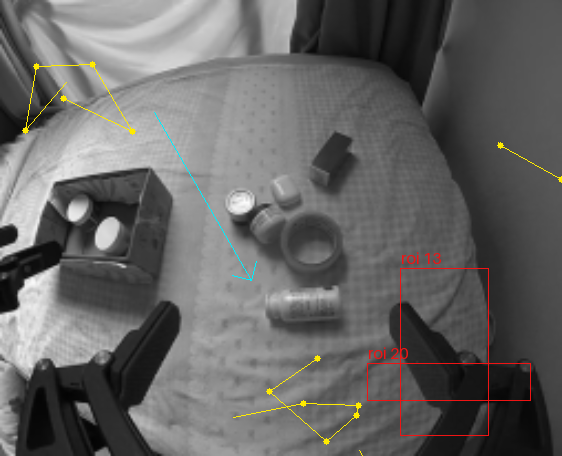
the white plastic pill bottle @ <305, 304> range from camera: 0.329 m
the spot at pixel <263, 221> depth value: 0.382 m
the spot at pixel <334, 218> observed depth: 0.428 m
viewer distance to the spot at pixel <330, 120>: 0.526 m
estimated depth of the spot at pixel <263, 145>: 0.504 m
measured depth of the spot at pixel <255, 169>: 0.483 m
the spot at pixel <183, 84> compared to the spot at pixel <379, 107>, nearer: the spot at pixel <379, 107>
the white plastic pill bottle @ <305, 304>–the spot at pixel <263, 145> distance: 0.336 m
